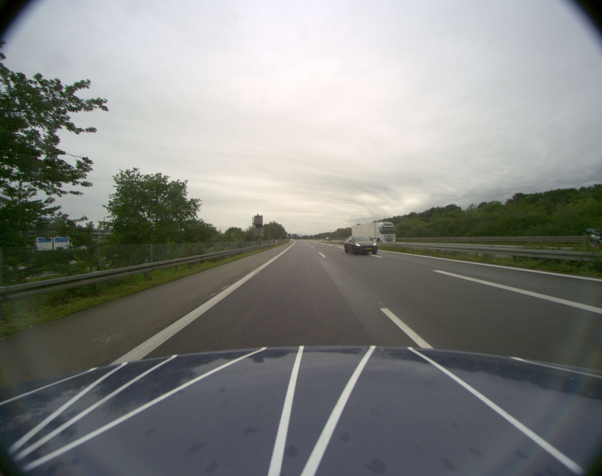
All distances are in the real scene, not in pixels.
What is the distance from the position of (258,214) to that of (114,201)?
62.1ft

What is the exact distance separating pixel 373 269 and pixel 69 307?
10.5 m

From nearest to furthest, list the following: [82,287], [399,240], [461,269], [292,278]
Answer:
[82,287] → [292,278] → [461,269] → [399,240]

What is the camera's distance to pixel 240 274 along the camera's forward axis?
10.3m

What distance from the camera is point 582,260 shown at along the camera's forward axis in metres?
6.95

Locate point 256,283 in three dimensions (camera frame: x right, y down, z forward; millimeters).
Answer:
(-1712, 1617, 7969)

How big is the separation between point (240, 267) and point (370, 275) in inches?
306

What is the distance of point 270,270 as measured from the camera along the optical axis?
10983 millimetres

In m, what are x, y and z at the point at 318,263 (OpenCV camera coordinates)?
(1.02, 1.47, 13.46)

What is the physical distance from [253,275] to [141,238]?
16712 mm

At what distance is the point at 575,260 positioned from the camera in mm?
7233

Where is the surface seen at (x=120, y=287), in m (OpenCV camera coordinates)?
(-6.17, 1.59, 7.18)

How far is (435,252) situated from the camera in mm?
14574

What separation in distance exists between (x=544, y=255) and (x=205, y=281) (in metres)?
13.4

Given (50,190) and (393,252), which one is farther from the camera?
(393,252)

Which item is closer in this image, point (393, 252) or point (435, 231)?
point (393, 252)

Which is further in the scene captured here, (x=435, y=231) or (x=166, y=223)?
(x=435, y=231)

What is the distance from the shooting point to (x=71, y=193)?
33.8ft

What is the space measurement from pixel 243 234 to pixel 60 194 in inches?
1929

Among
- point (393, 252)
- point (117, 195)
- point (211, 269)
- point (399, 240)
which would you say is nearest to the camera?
point (211, 269)

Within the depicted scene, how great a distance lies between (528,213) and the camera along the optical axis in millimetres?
26645

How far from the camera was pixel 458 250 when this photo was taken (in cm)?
1253

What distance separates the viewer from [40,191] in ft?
30.5
